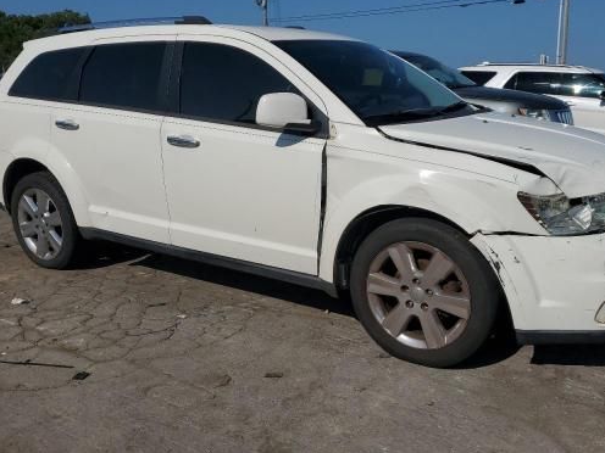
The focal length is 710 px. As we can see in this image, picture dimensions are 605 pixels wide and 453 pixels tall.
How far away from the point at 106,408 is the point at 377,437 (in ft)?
4.19

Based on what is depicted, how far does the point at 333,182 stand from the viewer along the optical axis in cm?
382

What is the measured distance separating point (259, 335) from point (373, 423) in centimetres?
120

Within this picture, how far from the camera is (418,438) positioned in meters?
3.05

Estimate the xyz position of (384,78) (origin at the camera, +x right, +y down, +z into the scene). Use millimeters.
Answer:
(528, -950, 4507)

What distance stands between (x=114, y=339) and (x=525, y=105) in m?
6.45

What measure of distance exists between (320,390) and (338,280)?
69cm

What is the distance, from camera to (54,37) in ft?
17.9

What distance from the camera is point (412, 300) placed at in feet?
12.1

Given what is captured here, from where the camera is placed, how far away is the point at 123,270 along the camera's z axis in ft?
18.1

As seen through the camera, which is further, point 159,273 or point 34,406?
point 159,273

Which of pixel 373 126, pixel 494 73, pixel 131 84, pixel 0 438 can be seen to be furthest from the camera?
pixel 494 73

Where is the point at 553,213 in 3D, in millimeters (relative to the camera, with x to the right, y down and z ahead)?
(1172, -60, 3262)

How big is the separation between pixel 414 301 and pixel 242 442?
1.18 meters

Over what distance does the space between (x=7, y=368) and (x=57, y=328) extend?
568 mm

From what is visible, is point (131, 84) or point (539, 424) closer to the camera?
point (539, 424)

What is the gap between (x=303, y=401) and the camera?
3.41 meters

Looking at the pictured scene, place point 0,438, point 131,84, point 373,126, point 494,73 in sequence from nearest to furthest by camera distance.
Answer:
point 0,438 → point 373,126 → point 131,84 → point 494,73

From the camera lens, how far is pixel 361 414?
3.27 meters

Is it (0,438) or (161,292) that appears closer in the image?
(0,438)

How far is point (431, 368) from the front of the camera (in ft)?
12.2

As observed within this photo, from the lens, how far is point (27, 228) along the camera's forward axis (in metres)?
5.56

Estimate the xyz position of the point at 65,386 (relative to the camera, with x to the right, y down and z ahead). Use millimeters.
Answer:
(-1185, 802, 3591)
